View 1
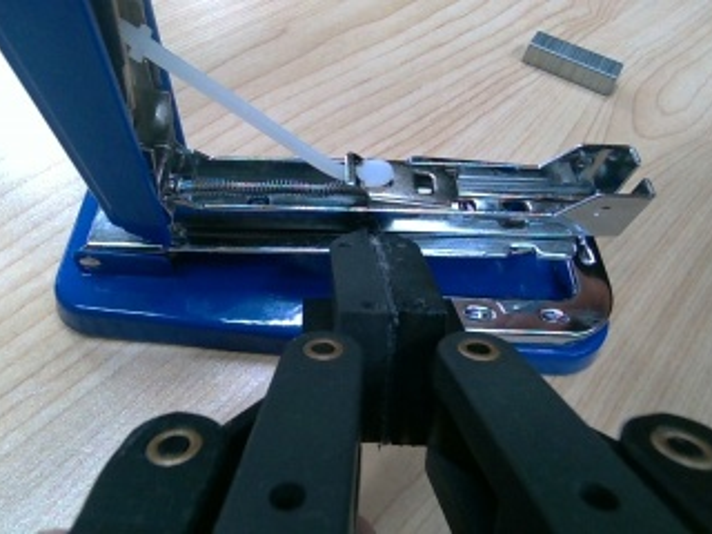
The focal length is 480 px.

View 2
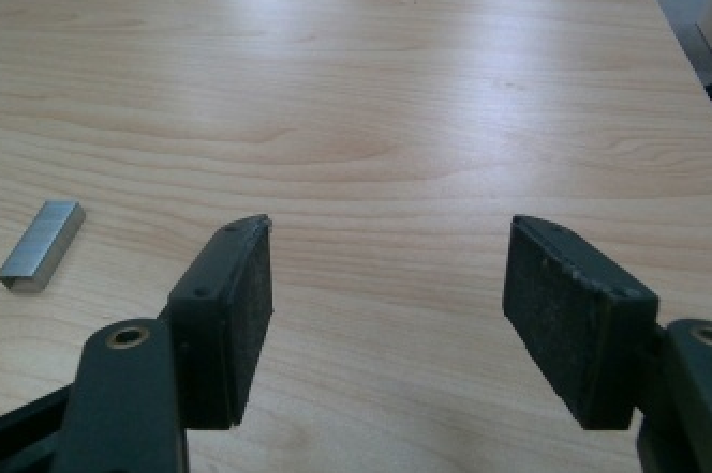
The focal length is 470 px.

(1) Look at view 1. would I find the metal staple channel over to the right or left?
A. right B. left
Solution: A
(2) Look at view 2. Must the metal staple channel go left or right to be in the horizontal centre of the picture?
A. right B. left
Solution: A
